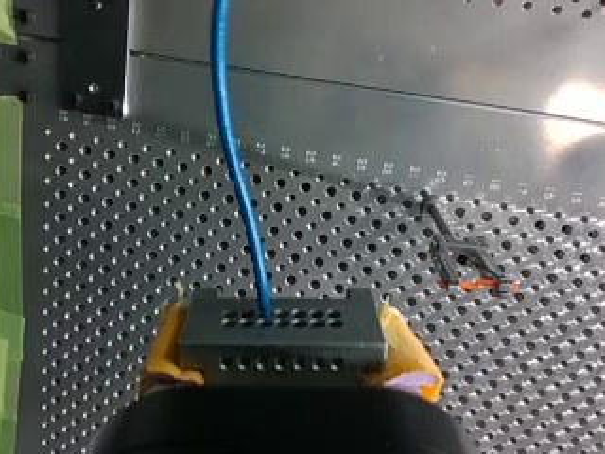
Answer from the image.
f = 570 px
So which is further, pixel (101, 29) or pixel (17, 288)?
pixel (17, 288)
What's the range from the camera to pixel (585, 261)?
around 17.8 inches
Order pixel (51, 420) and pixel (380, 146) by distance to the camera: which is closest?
pixel (380, 146)
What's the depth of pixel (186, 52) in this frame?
around 16.8 inches
